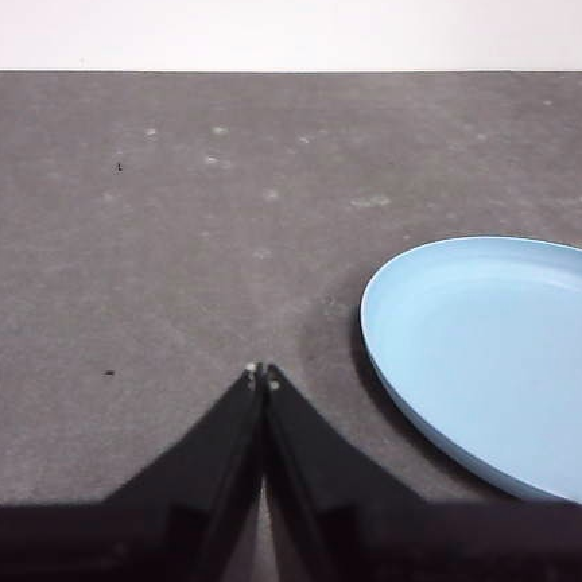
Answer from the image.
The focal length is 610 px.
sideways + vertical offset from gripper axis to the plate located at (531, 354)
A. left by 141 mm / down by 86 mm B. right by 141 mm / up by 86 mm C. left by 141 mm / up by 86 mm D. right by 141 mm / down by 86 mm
D.
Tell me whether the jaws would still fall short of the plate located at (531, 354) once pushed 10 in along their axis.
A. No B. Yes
A.
